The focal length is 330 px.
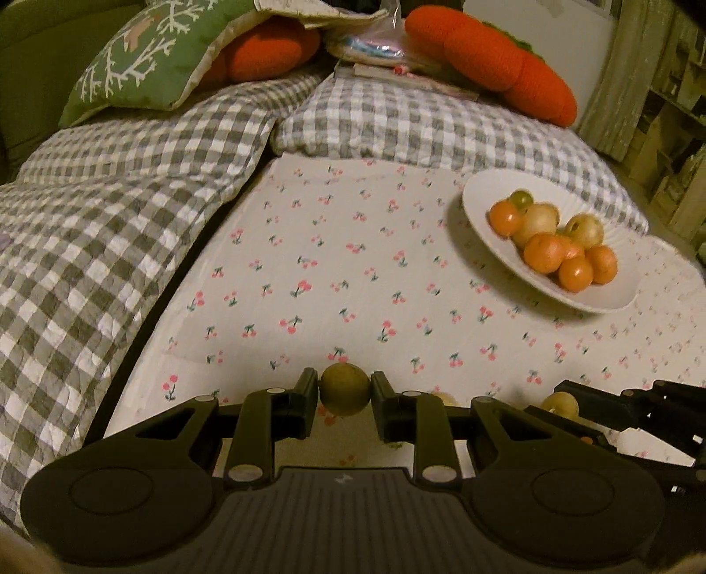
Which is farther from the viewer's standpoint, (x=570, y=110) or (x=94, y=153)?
(x=570, y=110)

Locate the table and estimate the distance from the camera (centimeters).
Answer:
(336, 247), 29.3 centimeters

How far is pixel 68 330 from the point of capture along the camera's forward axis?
0.169 metres

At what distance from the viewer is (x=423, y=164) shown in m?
0.388

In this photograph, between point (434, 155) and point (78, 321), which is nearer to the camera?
point (78, 321)

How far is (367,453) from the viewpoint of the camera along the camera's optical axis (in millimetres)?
184

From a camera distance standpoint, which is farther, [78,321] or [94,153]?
[94,153]

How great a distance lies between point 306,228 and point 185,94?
0.255 meters

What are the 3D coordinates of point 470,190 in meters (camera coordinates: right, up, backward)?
(0.125, 0.110, -0.294)

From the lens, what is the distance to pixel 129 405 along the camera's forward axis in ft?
0.616

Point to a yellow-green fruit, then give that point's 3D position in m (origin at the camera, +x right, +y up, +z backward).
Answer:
[345,395], at (0.001, -0.041, -0.143)

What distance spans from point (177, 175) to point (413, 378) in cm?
31.2

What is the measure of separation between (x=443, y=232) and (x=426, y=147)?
14.1 centimetres

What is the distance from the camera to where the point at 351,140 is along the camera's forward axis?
376mm

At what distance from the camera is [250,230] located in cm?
30.1

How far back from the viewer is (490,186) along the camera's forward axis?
12.34 inches

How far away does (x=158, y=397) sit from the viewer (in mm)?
195

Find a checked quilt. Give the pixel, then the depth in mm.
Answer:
(110, 230), 218 mm

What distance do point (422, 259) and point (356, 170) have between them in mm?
156

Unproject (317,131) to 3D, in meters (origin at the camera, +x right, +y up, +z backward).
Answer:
(-0.031, 0.210, -0.366)
